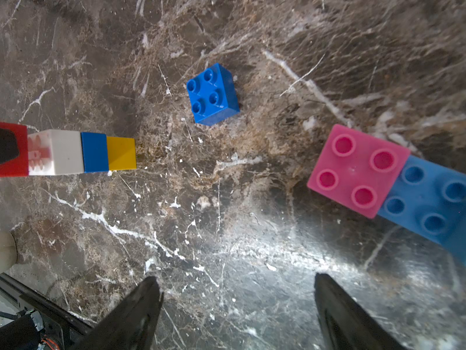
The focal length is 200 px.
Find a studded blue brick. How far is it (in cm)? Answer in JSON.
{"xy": [211, 91], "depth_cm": 13.9}
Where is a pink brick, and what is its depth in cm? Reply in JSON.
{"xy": [361, 162], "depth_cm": 8.8}
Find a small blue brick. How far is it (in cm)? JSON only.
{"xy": [93, 141], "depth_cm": 17.0}
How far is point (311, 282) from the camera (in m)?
0.141
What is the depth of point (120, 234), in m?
0.245
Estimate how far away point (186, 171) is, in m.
0.187
